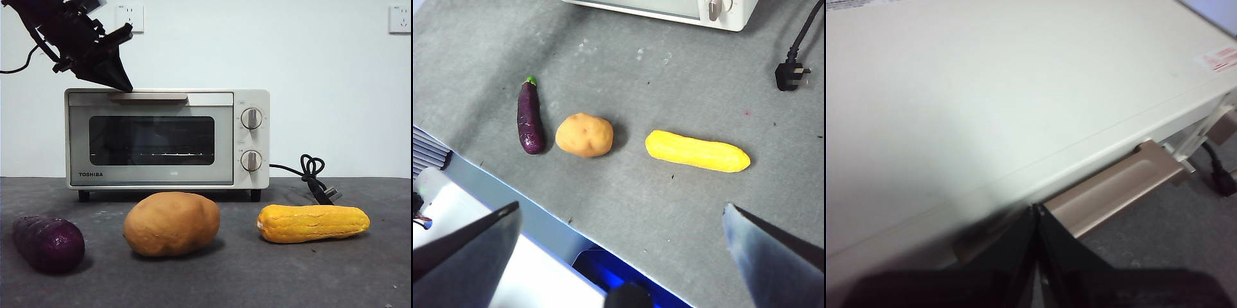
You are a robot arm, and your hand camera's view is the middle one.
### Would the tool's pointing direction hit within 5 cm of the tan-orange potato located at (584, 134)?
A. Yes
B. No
B.

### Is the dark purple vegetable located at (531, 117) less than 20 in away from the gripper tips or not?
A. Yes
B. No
A.

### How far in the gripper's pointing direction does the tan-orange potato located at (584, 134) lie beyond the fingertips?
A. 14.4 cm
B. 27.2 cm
B.

